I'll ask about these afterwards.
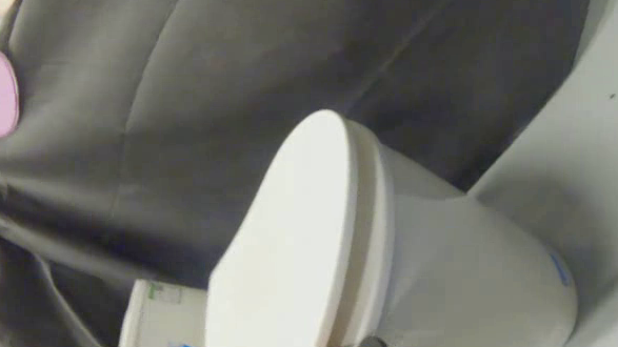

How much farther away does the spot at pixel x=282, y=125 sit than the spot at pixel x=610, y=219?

approx. 218 mm

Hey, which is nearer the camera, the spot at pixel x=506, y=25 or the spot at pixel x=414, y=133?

the spot at pixel x=506, y=25

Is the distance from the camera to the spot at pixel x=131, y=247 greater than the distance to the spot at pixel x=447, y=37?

yep

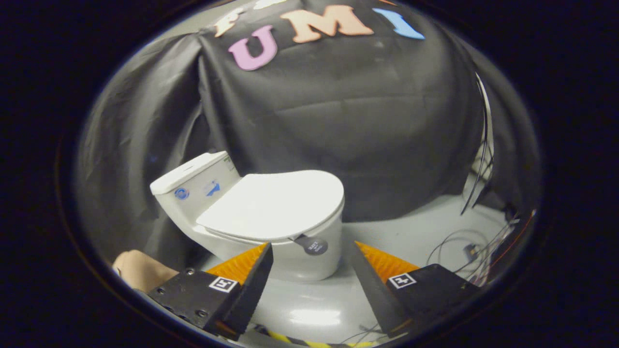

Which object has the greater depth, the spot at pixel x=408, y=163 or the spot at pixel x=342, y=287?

the spot at pixel x=408, y=163

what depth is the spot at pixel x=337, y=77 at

approx. 397 mm

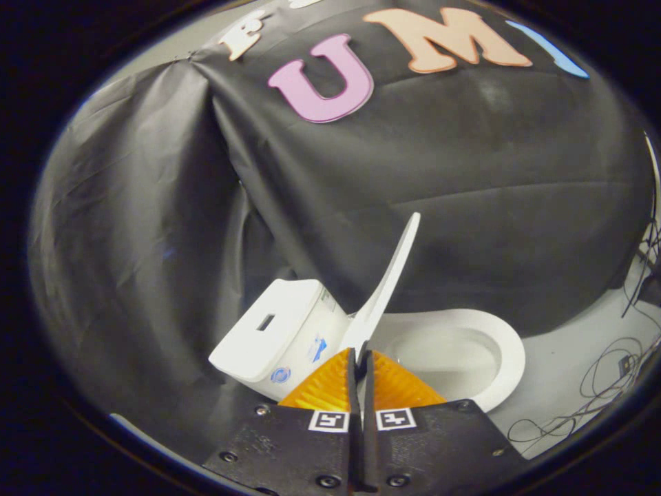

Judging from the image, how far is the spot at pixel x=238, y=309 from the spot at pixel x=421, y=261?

approx. 513 mm

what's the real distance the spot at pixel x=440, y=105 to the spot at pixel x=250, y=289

approx. 709 mm

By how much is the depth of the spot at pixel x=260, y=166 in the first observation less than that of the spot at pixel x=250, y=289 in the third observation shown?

88 mm

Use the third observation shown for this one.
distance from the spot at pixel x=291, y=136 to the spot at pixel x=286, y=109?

approx. 102 mm

